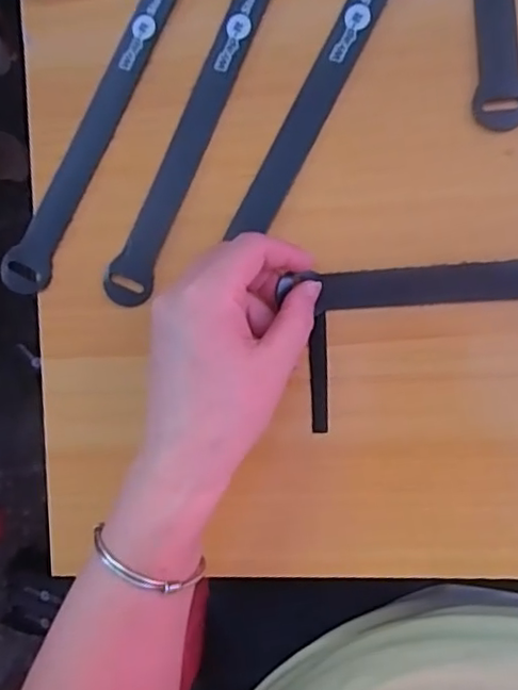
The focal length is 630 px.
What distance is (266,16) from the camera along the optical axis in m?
0.350

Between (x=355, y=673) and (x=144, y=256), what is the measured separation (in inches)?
9.56

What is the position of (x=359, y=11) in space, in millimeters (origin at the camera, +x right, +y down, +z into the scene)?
(53, -174, 338)

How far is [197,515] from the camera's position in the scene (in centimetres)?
27.9

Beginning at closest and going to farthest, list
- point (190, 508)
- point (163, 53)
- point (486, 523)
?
point (190, 508) < point (486, 523) < point (163, 53)

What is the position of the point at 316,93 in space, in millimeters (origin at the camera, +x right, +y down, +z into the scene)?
(31, -133, 341)

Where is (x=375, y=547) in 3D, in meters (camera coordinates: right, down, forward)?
(0.061, 0.107, 0.324)

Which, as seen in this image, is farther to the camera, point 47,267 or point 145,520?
point 47,267

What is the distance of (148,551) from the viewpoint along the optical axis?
273mm

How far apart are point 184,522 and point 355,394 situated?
113mm

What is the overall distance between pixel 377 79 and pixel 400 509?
226mm

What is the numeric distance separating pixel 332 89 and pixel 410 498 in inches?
8.65

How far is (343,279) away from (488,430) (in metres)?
0.108

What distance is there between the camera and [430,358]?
1.071 ft

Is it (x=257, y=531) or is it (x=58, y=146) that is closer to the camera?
(x=257, y=531)

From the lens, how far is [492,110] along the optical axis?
320mm

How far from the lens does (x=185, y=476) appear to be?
0.899 feet

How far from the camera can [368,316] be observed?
1.084 feet

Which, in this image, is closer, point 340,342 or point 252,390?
point 252,390

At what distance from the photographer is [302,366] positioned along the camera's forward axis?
0.332 meters

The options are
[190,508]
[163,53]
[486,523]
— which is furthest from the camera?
[163,53]

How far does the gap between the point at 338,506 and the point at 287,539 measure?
32mm

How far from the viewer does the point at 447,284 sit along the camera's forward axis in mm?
320
